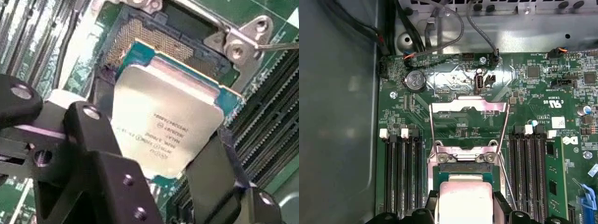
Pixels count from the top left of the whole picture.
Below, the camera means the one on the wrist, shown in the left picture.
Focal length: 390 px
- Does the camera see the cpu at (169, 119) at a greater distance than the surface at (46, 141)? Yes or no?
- yes
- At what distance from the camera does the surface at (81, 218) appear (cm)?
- 8.7 cm
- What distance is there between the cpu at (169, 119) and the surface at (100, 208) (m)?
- 0.075 m
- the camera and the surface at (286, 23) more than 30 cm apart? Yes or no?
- no
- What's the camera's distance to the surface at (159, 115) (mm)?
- 147 mm
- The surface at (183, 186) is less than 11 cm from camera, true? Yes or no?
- no
